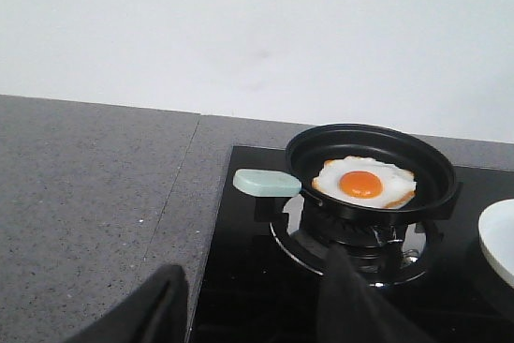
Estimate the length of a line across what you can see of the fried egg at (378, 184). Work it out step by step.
Real size ≈ 9.2 cm
Endpoints: (320, 170), (414, 193)
Size in pixels = √((414 - 320)² + (193 - 170)²) = 97 px
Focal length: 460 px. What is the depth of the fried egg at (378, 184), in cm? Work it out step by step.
Depth = focal length × real size / size in pixels = 460 × 9.2 / 97 = 43.6 cm
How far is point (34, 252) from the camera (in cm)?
44.0
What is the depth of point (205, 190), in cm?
54.7
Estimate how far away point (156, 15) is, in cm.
63.7
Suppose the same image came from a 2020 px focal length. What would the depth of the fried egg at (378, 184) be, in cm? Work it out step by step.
Depth = focal length × real size / size in pixels = 2020 × 9.2 / 97 = 191.6 cm
